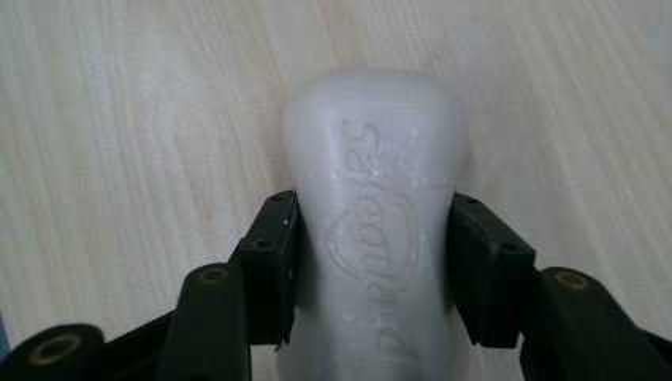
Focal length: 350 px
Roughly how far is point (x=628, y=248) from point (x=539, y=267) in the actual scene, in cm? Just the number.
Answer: 3.2
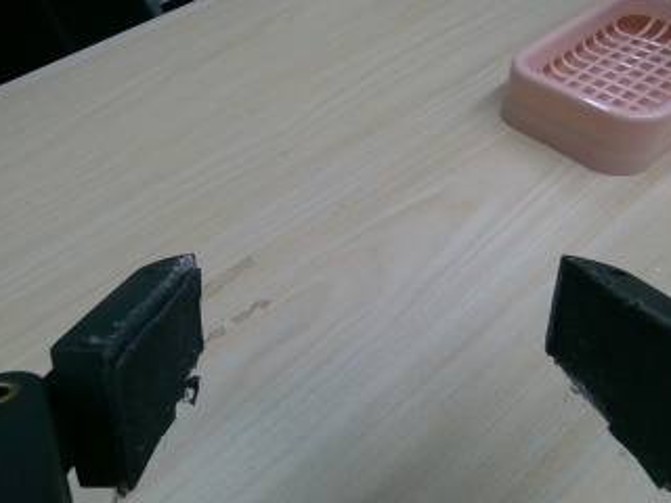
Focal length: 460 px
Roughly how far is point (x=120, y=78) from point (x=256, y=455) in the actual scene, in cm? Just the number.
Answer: 30.7
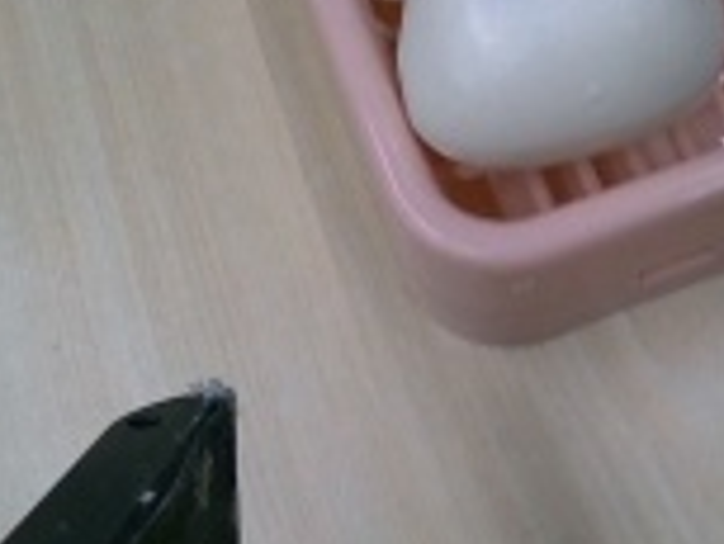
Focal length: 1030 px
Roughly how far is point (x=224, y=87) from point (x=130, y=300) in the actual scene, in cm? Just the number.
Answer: 4.7
